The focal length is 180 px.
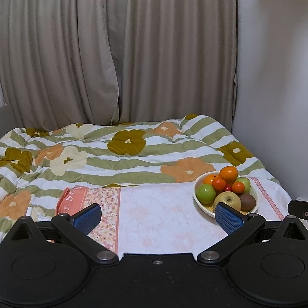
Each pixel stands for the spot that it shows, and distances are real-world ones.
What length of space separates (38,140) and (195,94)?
137.0 centimetres

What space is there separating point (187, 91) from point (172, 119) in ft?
0.944

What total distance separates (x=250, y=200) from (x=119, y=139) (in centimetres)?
93.9

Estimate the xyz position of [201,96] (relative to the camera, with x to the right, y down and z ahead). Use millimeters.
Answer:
(421, -524, 1511)

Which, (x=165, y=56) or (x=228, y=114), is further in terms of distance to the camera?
(x=228, y=114)

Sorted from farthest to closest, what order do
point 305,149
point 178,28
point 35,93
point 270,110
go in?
point 35,93 > point 178,28 > point 270,110 > point 305,149

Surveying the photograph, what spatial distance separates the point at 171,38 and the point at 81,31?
0.710 metres

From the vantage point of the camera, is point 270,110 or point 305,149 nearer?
point 305,149

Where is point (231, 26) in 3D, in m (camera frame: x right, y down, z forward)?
(0.647, -1.114, 1.112)

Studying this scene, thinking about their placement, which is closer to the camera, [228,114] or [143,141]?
[143,141]

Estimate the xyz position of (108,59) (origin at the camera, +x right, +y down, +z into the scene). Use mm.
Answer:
(-326, -688, 1117)

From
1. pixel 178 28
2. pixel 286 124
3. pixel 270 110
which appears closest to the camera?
pixel 286 124

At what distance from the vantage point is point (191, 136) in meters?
1.280

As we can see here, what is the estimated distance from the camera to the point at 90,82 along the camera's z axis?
1.230 m

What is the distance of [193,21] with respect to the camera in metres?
1.111

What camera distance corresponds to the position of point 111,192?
0.522m

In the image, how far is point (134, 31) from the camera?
44.93 inches

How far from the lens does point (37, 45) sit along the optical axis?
105.9cm

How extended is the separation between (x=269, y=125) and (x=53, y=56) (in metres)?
1.746

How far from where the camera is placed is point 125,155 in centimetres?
106.4

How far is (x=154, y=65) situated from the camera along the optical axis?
1.323 m

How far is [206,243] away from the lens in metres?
0.359

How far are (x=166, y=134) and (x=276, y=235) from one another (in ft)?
3.970
